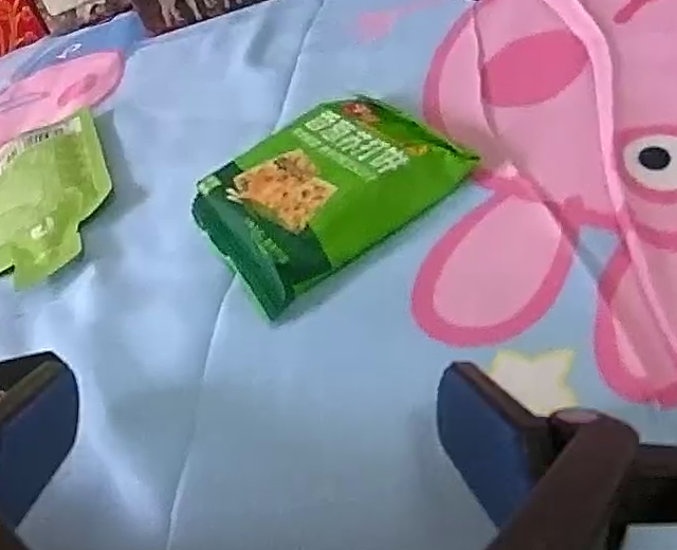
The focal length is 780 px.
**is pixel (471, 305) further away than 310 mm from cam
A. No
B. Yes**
A. No

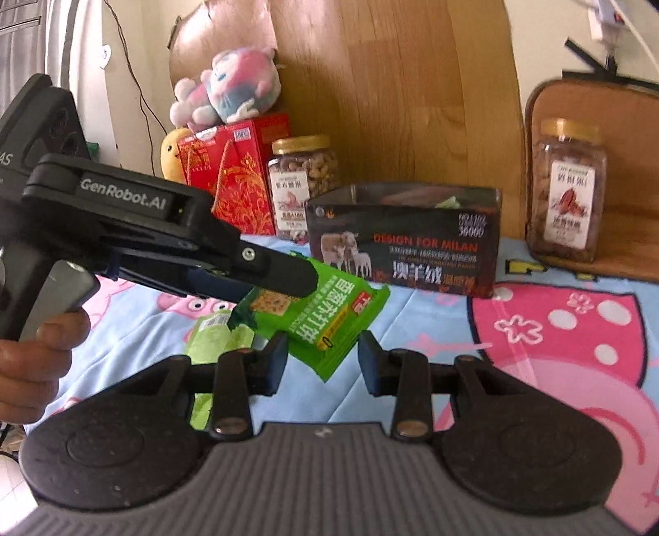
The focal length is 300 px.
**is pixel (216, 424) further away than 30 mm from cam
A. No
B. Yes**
B. Yes

